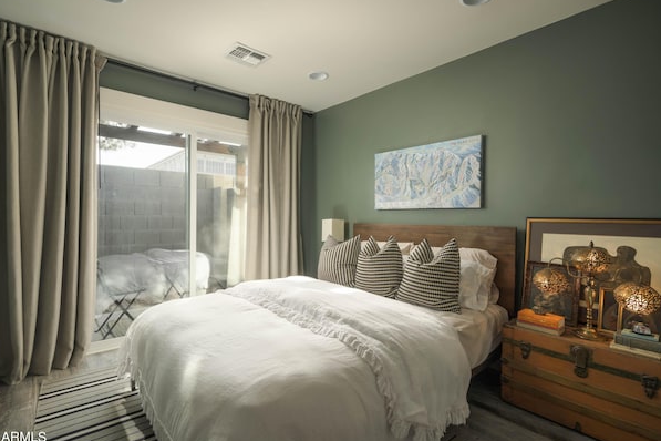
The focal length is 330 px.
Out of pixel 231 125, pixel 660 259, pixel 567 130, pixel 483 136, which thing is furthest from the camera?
pixel 231 125

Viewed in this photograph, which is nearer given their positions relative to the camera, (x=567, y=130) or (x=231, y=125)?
(x=567, y=130)

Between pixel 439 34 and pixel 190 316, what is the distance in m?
2.62

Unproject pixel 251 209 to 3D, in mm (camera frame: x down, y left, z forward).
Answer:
(-121, 909, 3770)

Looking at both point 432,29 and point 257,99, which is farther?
point 257,99

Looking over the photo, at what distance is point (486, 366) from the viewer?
2.34 meters

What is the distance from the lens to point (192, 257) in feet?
11.5

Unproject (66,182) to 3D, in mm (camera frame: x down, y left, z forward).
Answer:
(-306, 2114, 2582)

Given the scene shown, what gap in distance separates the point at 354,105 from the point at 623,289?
9.66 ft

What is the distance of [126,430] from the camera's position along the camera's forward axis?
73.2 inches

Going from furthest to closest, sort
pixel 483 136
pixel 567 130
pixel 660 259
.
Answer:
pixel 483 136 > pixel 567 130 > pixel 660 259

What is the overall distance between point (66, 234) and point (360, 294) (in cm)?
238

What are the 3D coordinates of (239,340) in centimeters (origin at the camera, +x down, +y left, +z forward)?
(59, 44, 159)

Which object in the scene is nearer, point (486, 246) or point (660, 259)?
point (660, 259)

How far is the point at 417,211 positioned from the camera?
10.5 feet

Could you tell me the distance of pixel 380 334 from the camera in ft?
5.42

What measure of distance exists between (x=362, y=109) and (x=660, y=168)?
255 centimetres

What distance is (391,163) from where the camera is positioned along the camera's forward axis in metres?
3.39

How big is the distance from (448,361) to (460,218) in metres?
1.48

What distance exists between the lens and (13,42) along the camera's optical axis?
2361mm

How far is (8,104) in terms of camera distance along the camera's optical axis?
2.32 m

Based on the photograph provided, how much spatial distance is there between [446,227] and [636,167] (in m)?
1.27

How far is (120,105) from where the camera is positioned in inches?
115
